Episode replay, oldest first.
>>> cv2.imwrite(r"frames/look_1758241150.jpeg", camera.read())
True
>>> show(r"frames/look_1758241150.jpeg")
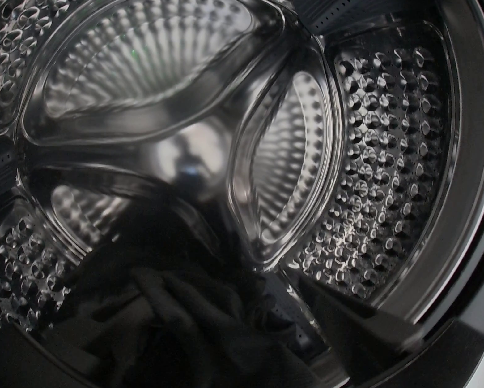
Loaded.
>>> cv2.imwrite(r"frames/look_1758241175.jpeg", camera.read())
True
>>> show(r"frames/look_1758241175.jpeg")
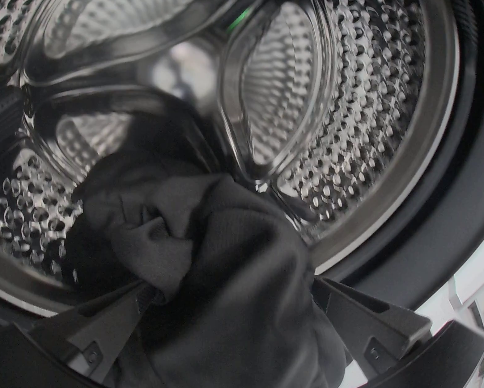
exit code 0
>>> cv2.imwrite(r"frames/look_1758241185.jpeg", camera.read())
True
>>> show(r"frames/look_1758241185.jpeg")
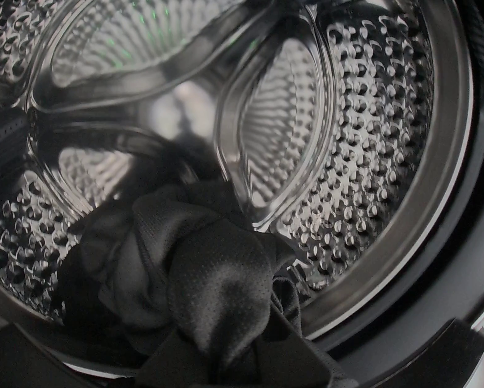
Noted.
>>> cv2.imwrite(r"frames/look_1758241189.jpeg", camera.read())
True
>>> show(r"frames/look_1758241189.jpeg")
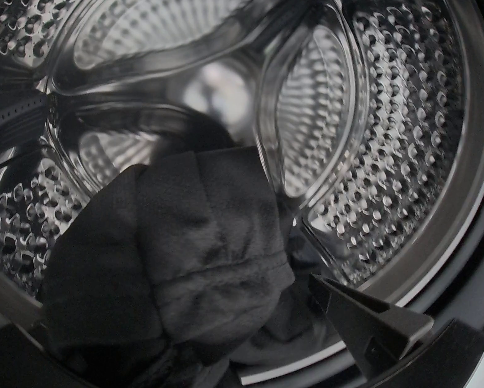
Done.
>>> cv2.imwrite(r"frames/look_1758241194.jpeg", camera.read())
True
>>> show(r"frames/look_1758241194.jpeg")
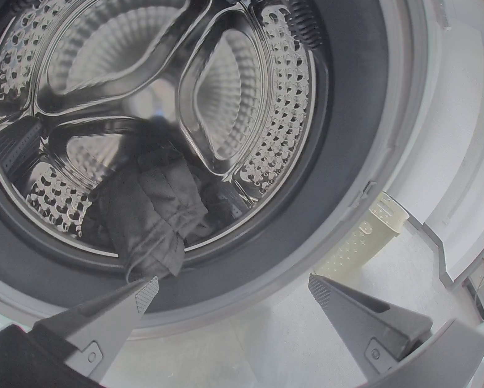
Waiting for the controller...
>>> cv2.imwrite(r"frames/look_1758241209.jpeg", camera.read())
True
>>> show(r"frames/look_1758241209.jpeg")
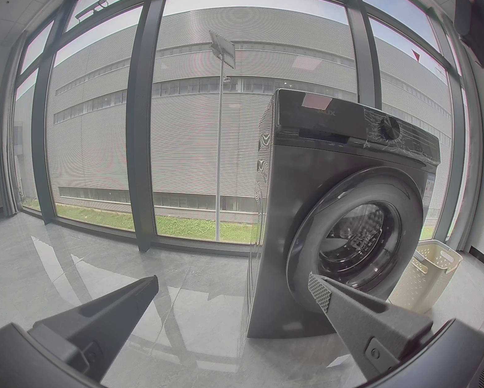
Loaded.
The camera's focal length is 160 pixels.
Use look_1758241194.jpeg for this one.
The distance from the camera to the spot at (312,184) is 155 mm.
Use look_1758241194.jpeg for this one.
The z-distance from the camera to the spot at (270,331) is 377 mm.
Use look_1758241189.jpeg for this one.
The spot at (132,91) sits 139 mm from the camera.
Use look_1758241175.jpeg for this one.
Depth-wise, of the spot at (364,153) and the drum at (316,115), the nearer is the spot at (364,153).
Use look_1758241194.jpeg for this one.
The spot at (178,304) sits 141 mm from the camera.
